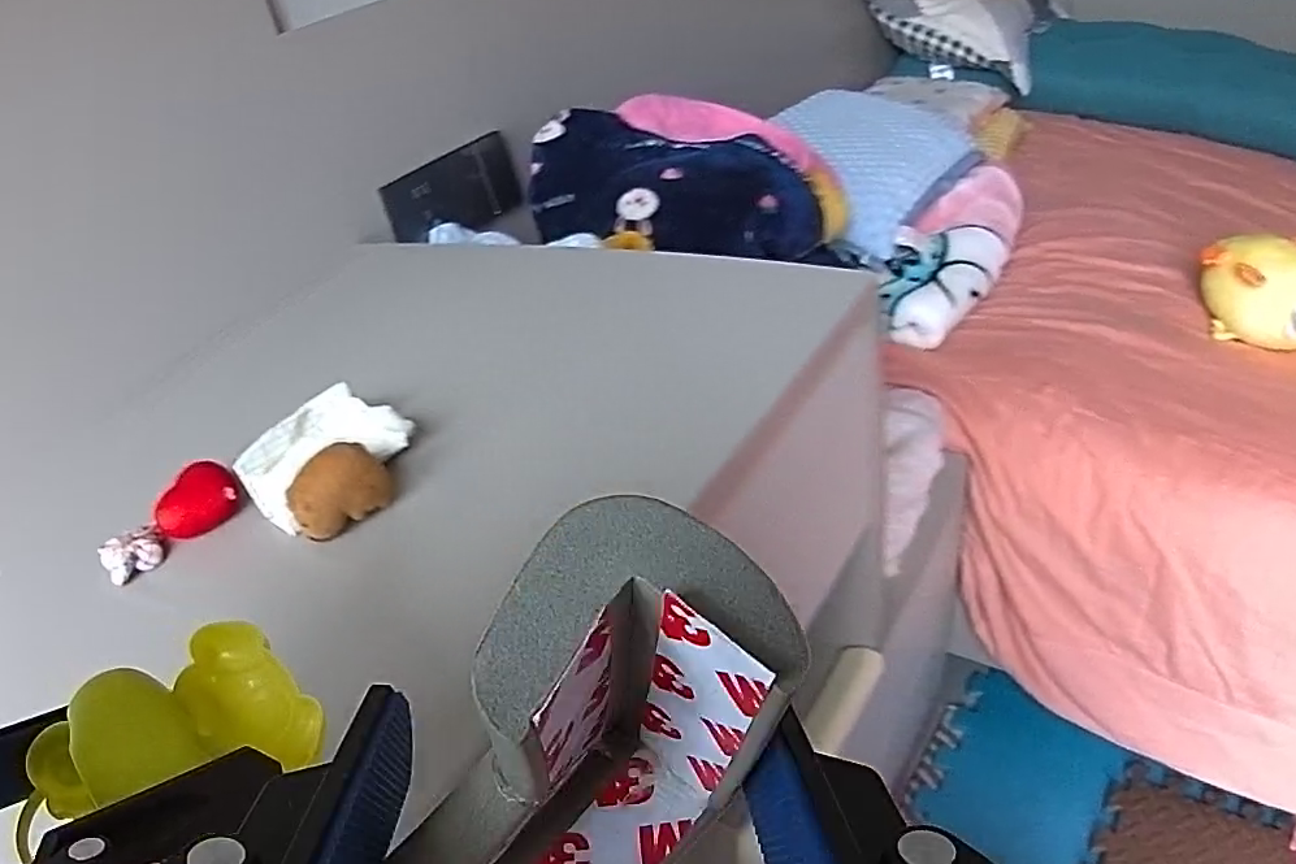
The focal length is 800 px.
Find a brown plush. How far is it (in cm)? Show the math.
Pixel: (345, 480)
Edge pixels: (291, 515), (381, 462)
Span in the image = √((381 - 291)² + (515 - 462)²) = 104 px
Actual span ≈ 4.6 cm
Depth = focal length × actual span / span in the image = 800 × 4.6 / 104 = 35.4 cm
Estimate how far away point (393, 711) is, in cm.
10.7
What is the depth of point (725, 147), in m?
0.68
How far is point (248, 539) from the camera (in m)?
0.36
